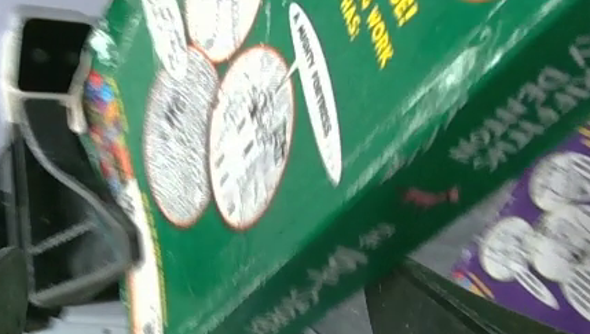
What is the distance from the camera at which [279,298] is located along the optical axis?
0.134 metres

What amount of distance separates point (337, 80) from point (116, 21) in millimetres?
134

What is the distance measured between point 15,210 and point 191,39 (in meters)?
0.146

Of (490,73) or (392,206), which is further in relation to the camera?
(392,206)

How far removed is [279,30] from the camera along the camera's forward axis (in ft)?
0.447

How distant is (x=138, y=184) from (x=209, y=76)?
0.064 meters

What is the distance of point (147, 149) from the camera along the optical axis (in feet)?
0.663

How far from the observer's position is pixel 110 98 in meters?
0.232

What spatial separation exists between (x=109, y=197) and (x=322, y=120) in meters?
0.136

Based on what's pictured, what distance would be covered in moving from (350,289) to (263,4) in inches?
2.70

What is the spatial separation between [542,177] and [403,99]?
1.124 feet

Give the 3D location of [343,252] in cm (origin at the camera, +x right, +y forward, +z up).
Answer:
(0.9, 12.0, -1.7)

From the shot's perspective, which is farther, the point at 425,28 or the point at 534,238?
the point at 534,238

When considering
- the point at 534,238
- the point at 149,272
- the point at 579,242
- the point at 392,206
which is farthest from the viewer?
the point at 534,238

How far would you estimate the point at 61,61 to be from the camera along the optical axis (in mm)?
304

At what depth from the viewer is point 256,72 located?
0.474ft

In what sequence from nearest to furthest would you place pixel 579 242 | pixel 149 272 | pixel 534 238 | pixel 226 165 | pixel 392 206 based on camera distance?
1. pixel 392 206
2. pixel 226 165
3. pixel 149 272
4. pixel 579 242
5. pixel 534 238

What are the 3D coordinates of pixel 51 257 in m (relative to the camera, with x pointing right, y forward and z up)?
(-0.109, 0.252, -0.041)

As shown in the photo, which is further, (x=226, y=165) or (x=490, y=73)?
(x=226, y=165)

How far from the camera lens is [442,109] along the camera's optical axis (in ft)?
0.313

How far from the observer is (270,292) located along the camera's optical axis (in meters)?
0.133

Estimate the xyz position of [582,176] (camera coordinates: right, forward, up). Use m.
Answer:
(0.170, 0.387, -0.006)

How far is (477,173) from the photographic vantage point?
103mm
